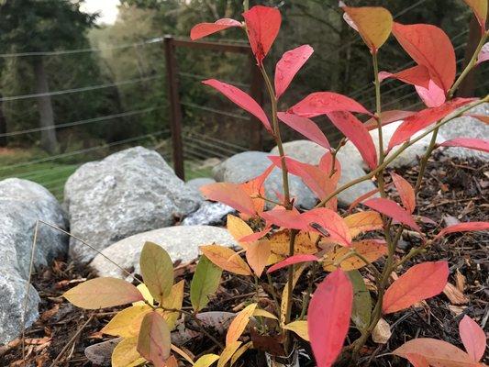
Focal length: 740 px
<question>Between pixel 476,254 and the rusty metal fence post seen at 173,107, which is nearer the lens?
A. the rusty metal fence post seen at 173,107
B. pixel 476,254</question>
<answer>B. pixel 476,254</answer>
<question>Looking at this photo, what's the depth of pixel 465,254?
A. 3.94m
B. 6.09m
C. 9.42m
D. 2.55m</question>
<answer>D. 2.55m</answer>
<question>So how far away from us is pixel 237,301 in this picture?
A. 1.30m
B. 2.37m</question>
<answer>B. 2.37m</answer>
<question>depth from camera for pixel 357,313
A. 3.13m
B. 2.14m
C. 4.59m
D. 6.72m</question>
<answer>B. 2.14m</answer>
<question>Please give distance of pixel 476,254 from the rusty metal fence post seen at 173,107.
A. 2.79m
B. 1.40m</question>
<answer>A. 2.79m</answer>
